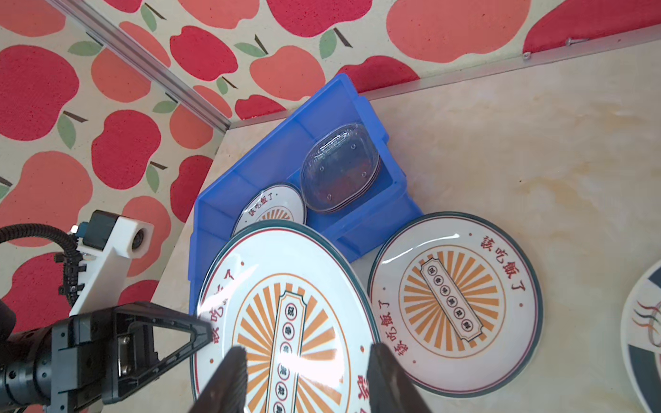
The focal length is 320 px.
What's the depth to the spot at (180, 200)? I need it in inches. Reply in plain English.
The camera is separated from the spot at (180, 200) by 33.2 inches.
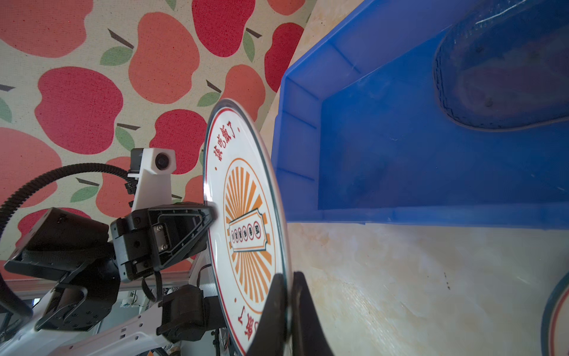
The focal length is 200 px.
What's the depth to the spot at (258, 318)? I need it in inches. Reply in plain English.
The camera is separated from the spot at (258, 318) by 5.7 inches.
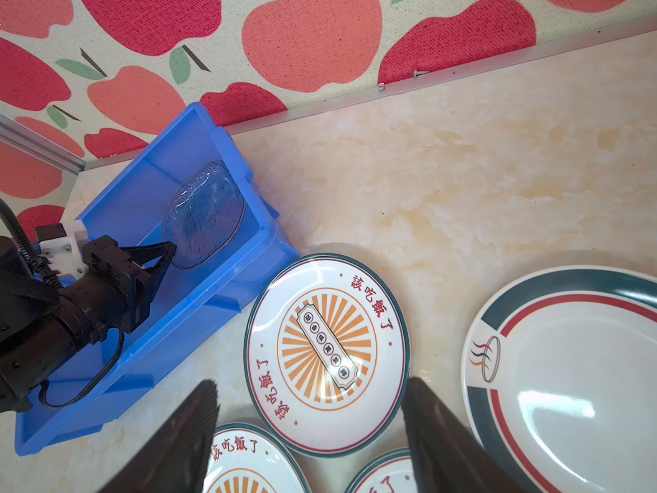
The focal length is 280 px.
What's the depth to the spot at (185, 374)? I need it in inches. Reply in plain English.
The camera is separated from the spot at (185, 374) by 14.0 inches.
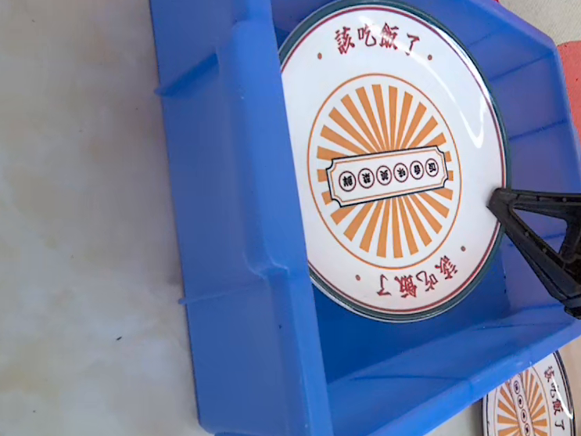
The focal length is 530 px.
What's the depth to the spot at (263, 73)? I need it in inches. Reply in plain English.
The camera is separated from the spot at (263, 73) by 8.1 inches.
